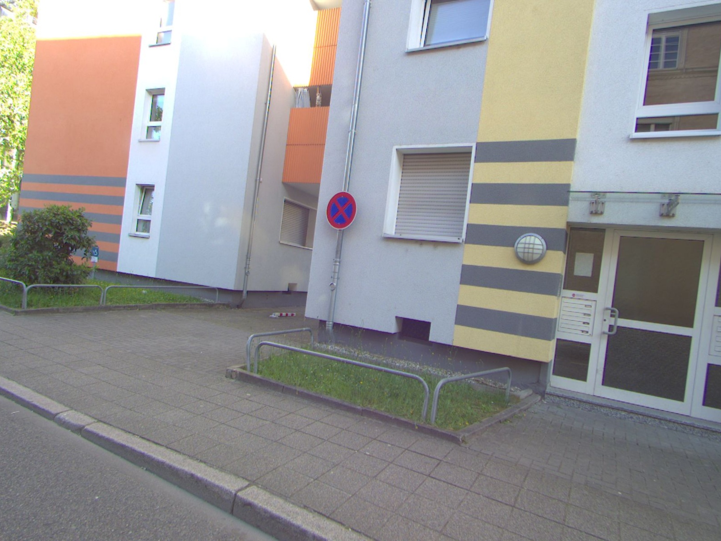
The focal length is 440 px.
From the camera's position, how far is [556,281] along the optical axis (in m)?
5.78

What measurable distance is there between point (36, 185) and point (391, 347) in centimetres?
1511

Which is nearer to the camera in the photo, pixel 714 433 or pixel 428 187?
pixel 714 433

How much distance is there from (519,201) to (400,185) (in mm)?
1905

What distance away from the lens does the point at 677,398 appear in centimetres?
546

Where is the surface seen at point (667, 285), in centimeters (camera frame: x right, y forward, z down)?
(499, 742, 24)

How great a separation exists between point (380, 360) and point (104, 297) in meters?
6.16

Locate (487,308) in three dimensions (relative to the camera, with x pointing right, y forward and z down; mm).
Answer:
(1751, 6175, 504)

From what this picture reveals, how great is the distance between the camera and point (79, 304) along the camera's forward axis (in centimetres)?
869

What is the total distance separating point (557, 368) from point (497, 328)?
3.17 feet

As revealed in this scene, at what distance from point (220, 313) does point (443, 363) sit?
6417 mm

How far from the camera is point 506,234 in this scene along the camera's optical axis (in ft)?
20.0

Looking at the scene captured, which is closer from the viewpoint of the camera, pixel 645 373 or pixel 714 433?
pixel 714 433

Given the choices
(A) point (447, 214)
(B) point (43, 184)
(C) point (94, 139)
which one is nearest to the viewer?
(A) point (447, 214)

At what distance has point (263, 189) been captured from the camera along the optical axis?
12467mm

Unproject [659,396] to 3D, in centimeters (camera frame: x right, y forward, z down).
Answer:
(369, 559, 150)

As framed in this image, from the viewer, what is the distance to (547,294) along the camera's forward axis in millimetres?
5806

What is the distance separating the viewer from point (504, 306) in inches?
240

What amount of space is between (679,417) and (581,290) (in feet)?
5.85

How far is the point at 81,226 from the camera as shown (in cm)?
908

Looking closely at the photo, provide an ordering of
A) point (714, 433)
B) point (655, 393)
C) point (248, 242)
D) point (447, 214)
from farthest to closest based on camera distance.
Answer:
point (248, 242) → point (447, 214) → point (655, 393) → point (714, 433)

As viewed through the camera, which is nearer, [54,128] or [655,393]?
[655,393]

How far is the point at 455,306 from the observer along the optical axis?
638 cm
